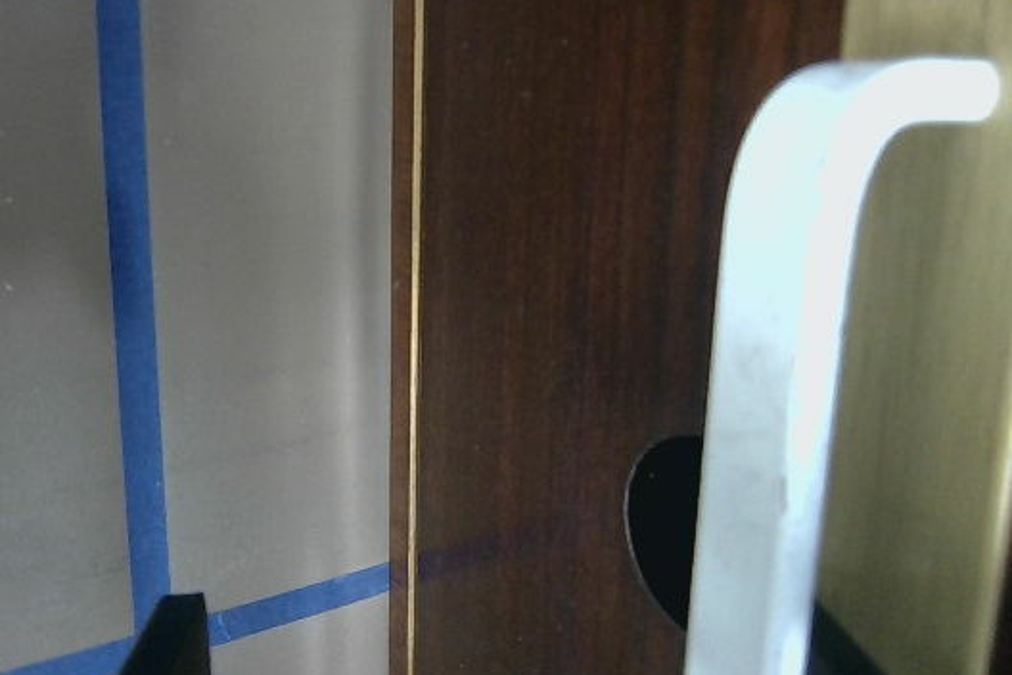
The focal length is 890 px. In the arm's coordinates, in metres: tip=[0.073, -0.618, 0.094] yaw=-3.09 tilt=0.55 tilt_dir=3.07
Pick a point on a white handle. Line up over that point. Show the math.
White handle: at (817, 137)
Going straight down, the gripper lands at: (264, 448)
Error right in the image ≈ 0.003 m
Error up in the image ≈ 0.083 m
Image right, in the arm's axes = (cos(yaw), sin(yaw)) = (cos(-3.09), sin(-3.09)) = (-0.999, -0.052)
Image up, in the arm's axes = (-sin(yaw), cos(yaw)) = (0.052, -0.999)
Move = error right * image right + error up * image up = 0.003 * (-0.999, -0.052) + 0.083 * (0.052, -0.999) = (0.001, -0.083) m
Goal = tip + move = (0.073, -0.618) + (0.001, -0.083) = (0.074, -0.701) m
Distance to move = sqrt(0.001^2 + (-0.083)^2) = 0.083 m
Lined up before moving (within 0.02 m)? 0.083 >= 0.02, so no
